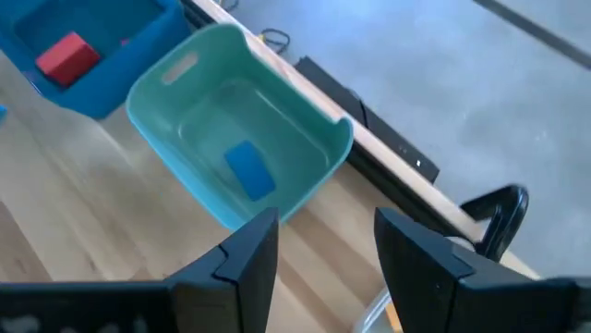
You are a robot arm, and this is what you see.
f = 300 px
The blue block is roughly 3.5 cm across.
